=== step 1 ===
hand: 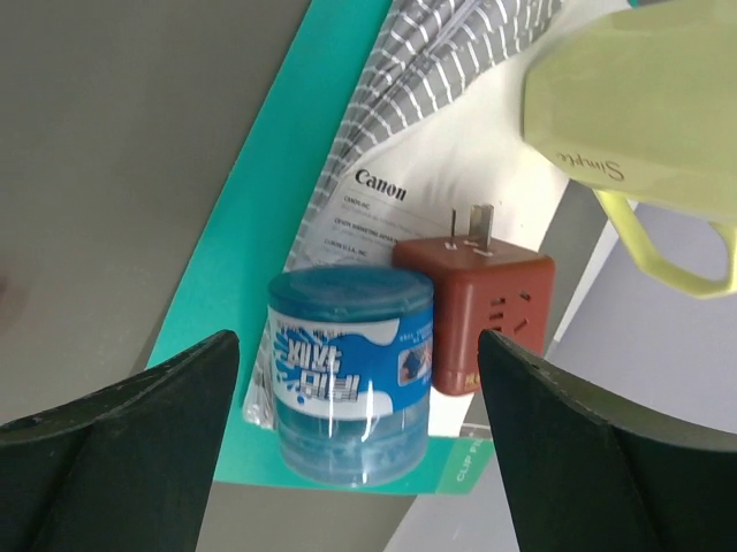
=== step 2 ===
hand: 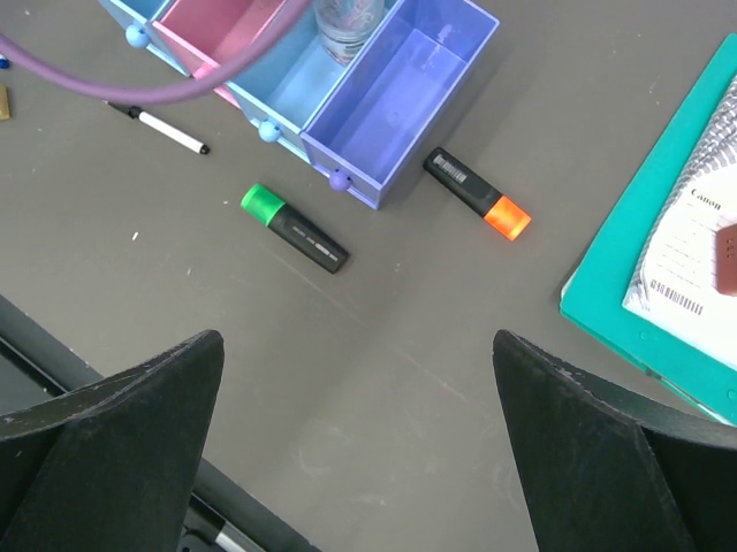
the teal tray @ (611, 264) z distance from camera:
0.397 metres
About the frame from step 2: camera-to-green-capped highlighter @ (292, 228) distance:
0.399 metres
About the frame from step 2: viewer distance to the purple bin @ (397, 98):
0.418 metres
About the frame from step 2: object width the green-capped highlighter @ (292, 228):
0.028 metres
